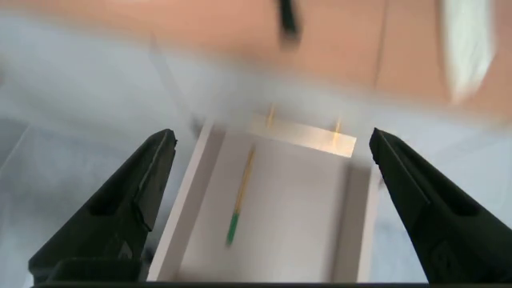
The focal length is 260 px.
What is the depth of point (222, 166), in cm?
64.0
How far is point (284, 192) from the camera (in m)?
0.630
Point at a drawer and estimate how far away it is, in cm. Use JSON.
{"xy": [302, 239], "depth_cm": 60.1}
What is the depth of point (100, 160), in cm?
103.4
